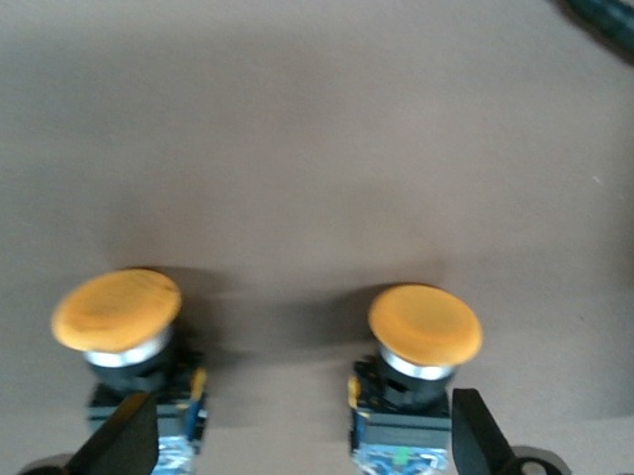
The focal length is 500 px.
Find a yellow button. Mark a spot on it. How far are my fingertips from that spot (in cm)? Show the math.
Where the fingertips would meet: pixel (307, 401), depth ≈ 16.4 cm
Yellow button: pixel (419, 322), depth ≈ 17.3 cm
Forward = object depth - fingertip depth = 17.3 - 16.4 = 0.9 cm
Right of the fingertips ≈ 3.8 cm
Down from the fingertips ≈ -2.4 cm
Total distance = sqrt(forward^2 + right^2 + down^2) = sqrt(0.9^2 + 3.8^2 + (-2.4)^2) = 4.6 cm
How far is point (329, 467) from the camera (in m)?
0.232
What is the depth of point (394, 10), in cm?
14.9
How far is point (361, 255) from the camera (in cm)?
18.5
